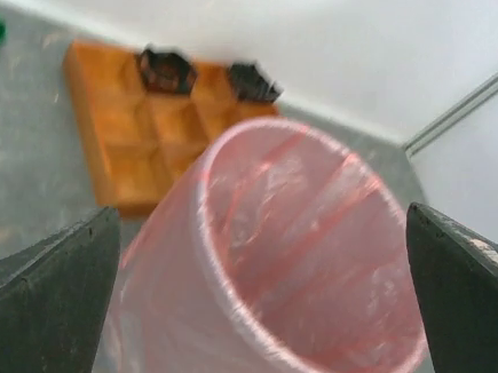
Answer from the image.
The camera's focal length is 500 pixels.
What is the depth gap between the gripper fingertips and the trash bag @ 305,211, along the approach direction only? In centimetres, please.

20.9

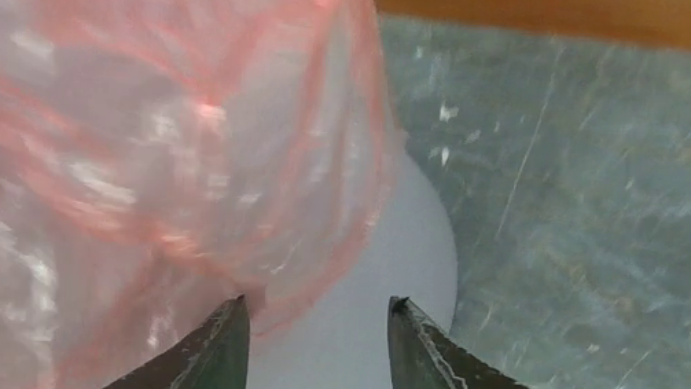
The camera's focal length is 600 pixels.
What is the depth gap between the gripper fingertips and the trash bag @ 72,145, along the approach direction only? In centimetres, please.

0.6

